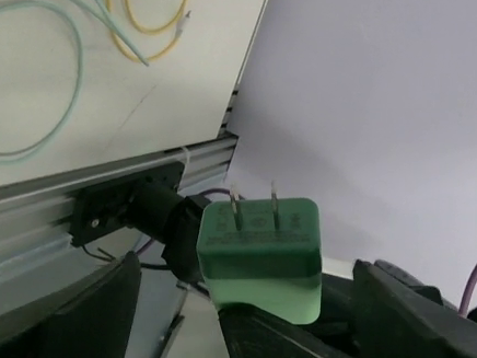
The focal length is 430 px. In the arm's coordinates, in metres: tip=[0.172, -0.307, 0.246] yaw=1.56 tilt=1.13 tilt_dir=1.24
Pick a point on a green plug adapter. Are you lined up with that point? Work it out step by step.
Green plug adapter: at (258, 246)
Where the gripper would land, going straight down: (246, 267)
Error right in the image ≈ 0.004 m
Error up in the image ≈ 0.014 m
Image right, in the arm's axes = (cos(yaw), sin(yaw)) = (cos(1.56), sin(1.56)) = (0.011, 1.000)
Image up, in the arm's axes = (-sin(yaw), cos(yaw)) = (-1.000, 0.011)
Move = error right × image right + error up × image up = 0.004 × (0.011, 1.000) + 0.014 × (-1.000, 0.011) = (-0.014, 0.004) m
New position = tip + move = (0.172, -0.307) + (-0.014, 0.004) = (0.158, -0.303) m
Length of the move = √((-0.014)² + 0.004²) = 0.015 m
Lined up (within 0.02 m)? 0.015 < 0.02, so yes
